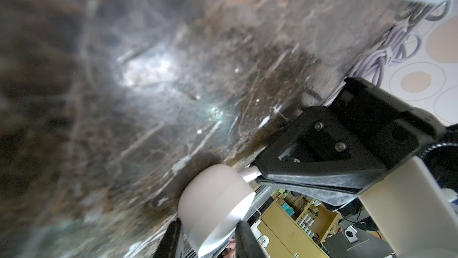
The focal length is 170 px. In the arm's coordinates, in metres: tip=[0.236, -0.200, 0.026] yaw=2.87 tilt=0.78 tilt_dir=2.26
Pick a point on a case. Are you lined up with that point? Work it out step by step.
Case: at (213, 199)
Where the gripper would land if lowered straight down: (208, 229)
Gap right in the image ≈ 0.006 m
Gap up in the image ≈ 0.027 m
Image right, in the arm's axes = (cos(yaw), sin(yaw)) = (cos(2.87), sin(2.87)) = (-0.963, 0.268)
Image up, in the arm's axes = (-sin(yaw), cos(yaw)) = (-0.268, -0.963)
Move = gap right × image right + gap up × image up = 0.006 × (-0.963, 0.268) + 0.027 × (-0.268, -0.963) = (-0.013, -0.024) m
Target = tip + move = (0.236, -0.200) + (-0.013, -0.024) = (0.223, -0.224) m
Distance to move = √((-0.013)² + (-0.024)²) = 0.027 m
Lined up (within 0.02 m)? 0.027 ≥ 0.02, so no
